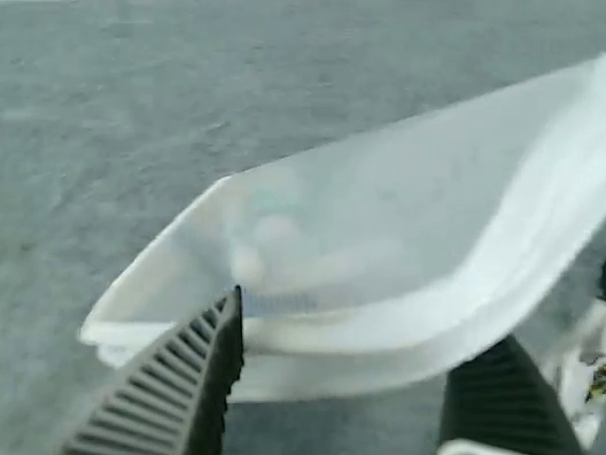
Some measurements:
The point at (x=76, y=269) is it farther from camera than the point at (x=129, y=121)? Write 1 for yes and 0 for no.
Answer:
0
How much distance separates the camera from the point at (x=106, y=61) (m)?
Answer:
0.355
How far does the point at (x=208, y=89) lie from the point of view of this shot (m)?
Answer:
0.349
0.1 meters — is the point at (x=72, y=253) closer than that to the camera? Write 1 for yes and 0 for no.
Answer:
0
